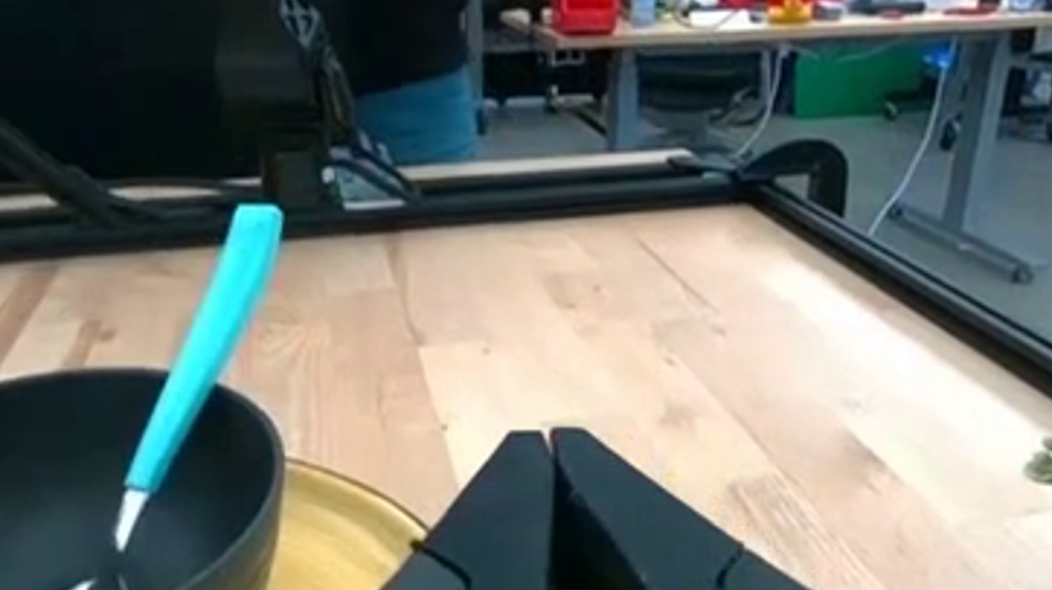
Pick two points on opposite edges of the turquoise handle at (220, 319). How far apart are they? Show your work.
Actual size ≈ 10.5 cm
Endpoints: (148, 493), (268, 206)
Size in pixels = sqrt((268 - 148)^2 + (493 - 206)^2) = 311 px
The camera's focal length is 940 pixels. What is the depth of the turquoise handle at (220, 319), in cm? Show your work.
Depth = focal length * actual size / size in pixels = 940 * 10.5 / 311 = 31.7 cm
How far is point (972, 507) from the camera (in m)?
0.388
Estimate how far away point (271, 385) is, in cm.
50.0
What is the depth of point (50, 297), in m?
0.619
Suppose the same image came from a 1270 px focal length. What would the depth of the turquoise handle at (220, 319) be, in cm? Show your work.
Depth = focal length * actual size / size in pixels = 1270 * 10.5 / 311 = 42.9 cm
